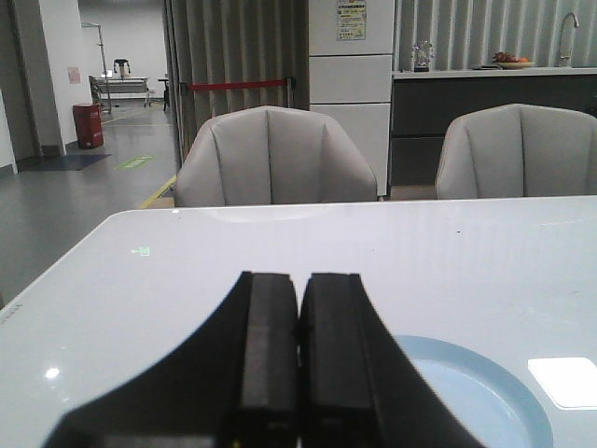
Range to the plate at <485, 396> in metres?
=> 0.384 meters
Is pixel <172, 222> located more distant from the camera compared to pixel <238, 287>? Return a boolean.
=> true
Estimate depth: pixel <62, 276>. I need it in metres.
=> 0.630 meters
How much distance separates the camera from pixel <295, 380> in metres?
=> 0.079 meters
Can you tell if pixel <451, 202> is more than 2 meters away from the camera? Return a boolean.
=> false
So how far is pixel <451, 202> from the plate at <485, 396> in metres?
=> 0.573 meters
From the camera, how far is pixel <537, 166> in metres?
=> 1.073 meters
